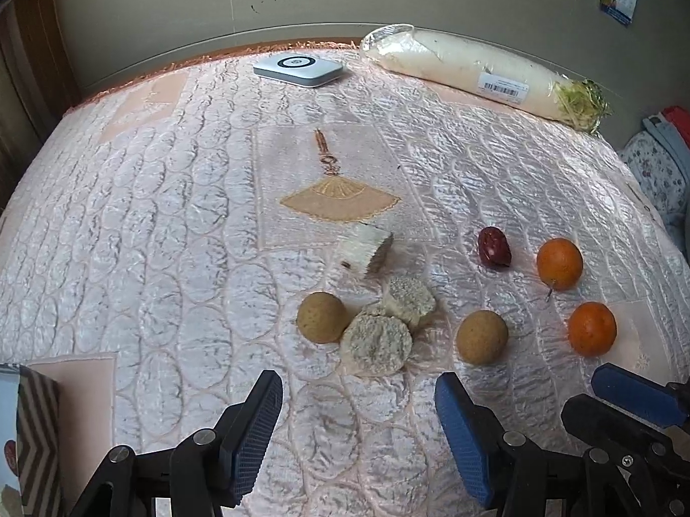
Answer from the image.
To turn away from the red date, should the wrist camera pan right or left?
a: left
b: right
a
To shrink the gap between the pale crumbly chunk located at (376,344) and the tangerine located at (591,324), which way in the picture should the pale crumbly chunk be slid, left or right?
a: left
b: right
b
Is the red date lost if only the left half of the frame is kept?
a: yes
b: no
a
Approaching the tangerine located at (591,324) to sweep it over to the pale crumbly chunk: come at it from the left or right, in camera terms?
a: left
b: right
b
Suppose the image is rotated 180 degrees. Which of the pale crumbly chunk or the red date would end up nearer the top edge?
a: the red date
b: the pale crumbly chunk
b
